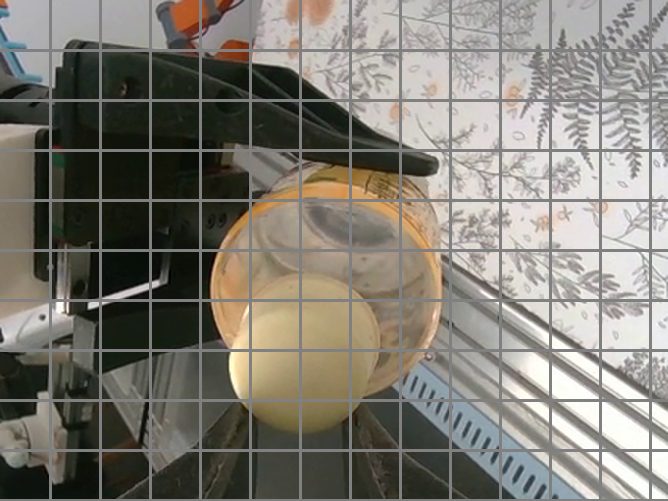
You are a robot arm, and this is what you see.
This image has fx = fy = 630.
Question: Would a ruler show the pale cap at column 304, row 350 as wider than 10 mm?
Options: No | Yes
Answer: Yes

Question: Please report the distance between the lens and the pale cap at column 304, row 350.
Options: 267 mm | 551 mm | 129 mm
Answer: 129 mm

